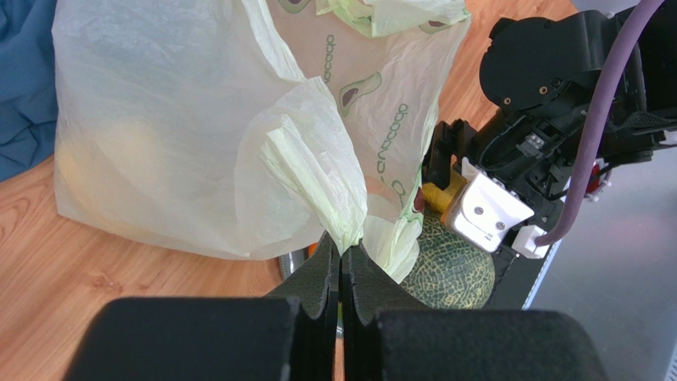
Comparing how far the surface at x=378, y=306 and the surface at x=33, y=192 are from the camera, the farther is the surface at x=33, y=192.
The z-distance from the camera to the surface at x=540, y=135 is 26.2 cm.
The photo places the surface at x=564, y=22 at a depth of 19.3 cm.
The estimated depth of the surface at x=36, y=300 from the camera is 29.7 cm.
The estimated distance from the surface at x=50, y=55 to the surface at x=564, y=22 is 39.0 cm.
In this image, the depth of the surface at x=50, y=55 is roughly 29.1 cm.
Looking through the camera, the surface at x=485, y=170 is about 28.5 cm away.
